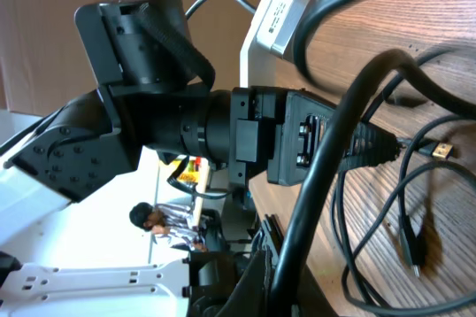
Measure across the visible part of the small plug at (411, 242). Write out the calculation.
Physical size ≈ 5.2 cm
Edges: (406, 216), (419, 276)
Size in pixels = √((419 - 406)² + (276 - 216)²) = 61 px
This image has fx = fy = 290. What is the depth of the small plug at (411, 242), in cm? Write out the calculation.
Distance = focal length · physical size / size in pixels = 290 · 5.2 / 61 = 24.7 cm
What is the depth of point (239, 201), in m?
2.339
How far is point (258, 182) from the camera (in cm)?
66.3
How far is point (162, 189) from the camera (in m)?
2.320
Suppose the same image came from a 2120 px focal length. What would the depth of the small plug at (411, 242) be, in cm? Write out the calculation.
Distance = focal length · physical size / size in pixels = 2120 · 5.2 / 61 = 180.7 cm
